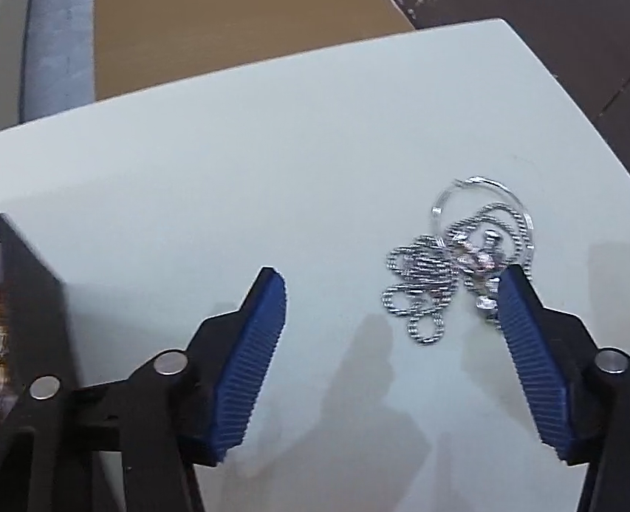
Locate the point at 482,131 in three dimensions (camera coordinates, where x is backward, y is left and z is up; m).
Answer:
(-0.228, -0.091, 0.066)

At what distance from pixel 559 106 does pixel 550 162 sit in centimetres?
4.8

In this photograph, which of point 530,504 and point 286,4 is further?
point 286,4

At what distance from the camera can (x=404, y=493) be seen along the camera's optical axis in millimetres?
157

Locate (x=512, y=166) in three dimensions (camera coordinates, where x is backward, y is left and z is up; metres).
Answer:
(-0.221, -0.104, 0.045)

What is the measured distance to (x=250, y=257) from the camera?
0.19 m

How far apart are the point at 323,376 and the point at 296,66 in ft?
0.52

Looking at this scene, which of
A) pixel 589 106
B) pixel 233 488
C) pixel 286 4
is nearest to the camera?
pixel 233 488

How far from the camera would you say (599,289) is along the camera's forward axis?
198mm

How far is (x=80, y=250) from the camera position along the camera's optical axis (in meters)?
0.18

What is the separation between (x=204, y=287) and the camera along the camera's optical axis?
0.18m

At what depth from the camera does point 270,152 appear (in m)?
0.21

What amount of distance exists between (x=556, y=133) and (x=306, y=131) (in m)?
0.15

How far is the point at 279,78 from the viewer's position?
0.23 meters

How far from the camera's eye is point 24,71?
0.73m

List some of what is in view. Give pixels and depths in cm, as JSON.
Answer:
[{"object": "white tabletop", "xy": [212, 197], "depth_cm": 19.5}]

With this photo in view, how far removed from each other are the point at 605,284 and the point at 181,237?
8.04 inches

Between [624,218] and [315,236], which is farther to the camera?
[624,218]
